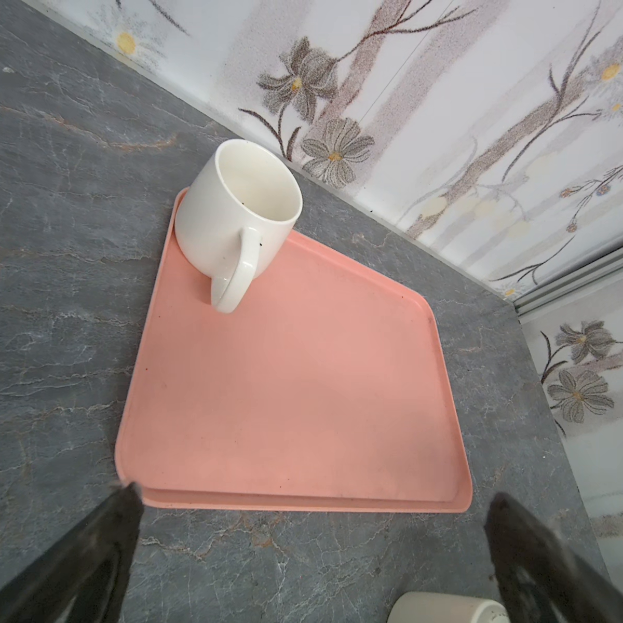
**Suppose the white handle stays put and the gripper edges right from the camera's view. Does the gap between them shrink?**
no

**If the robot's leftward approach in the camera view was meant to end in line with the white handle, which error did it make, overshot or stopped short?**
stopped short

